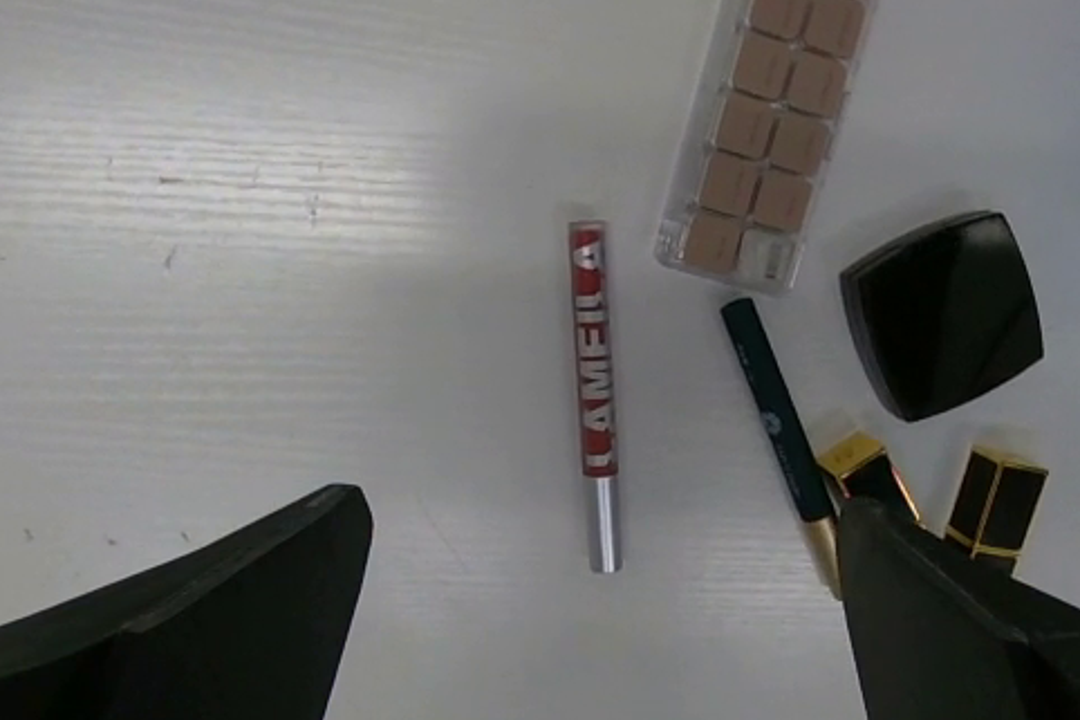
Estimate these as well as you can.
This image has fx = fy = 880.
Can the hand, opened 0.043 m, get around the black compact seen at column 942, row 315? No.
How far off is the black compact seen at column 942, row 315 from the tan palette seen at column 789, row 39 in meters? 0.114 m.
